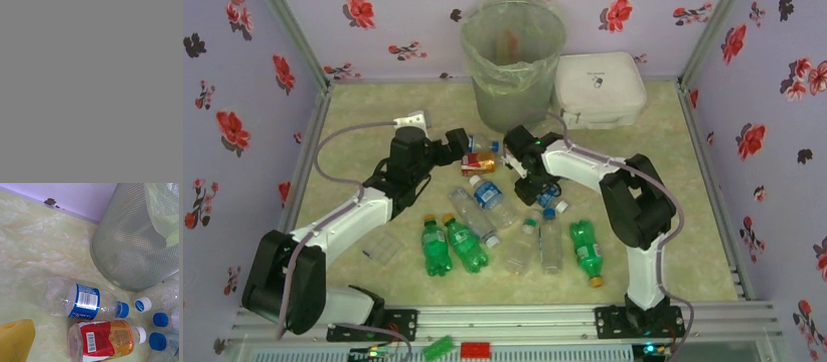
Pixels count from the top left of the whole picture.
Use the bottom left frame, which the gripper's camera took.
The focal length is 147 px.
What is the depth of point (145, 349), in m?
0.296
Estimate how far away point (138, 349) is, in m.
0.290
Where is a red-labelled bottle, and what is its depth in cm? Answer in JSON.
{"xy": [102, 341], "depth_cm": 20.6}
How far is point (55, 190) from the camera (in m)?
0.392
